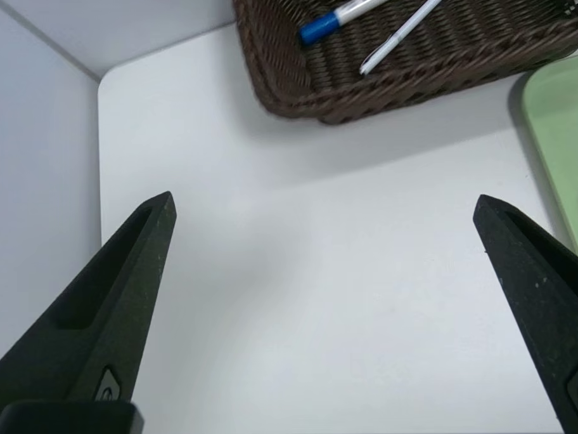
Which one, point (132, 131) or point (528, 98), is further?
point (132, 131)

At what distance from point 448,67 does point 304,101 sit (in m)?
0.107

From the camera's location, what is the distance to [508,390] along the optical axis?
0.987ft

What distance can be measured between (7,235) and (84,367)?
1.155ft

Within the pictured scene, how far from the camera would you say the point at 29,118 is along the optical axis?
398 mm

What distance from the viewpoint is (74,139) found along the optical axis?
1.470 feet

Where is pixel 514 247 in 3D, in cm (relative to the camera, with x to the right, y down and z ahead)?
(5.7, 0.8, 10.2)

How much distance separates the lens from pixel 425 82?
307mm

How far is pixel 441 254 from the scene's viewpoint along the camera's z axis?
13.36 inches

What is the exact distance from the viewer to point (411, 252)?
346 mm

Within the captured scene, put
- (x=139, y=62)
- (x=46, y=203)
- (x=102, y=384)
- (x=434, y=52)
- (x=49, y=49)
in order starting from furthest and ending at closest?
1. (x=139, y=62)
2. (x=49, y=49)
3. (x=46, y=203)
4. (x=434, y=52)
5. (x=102, y=384)

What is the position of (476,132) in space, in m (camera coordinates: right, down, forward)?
(0.166, -0.074, 0.357)

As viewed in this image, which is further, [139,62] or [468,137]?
[139,62]

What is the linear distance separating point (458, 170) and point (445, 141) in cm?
2.9

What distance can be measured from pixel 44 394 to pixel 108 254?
0.035m

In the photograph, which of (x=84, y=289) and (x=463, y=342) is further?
(x=463, y=342)

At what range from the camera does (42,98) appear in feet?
1.374

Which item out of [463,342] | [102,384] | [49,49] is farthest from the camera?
[49,49]

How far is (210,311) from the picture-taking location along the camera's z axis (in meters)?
0.383

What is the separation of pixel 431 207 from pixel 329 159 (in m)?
0.104

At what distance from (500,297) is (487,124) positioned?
0.493 ft

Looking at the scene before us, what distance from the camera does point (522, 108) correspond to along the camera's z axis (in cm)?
34.1

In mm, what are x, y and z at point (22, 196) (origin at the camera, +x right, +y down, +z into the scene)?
(-243, -19, 372)
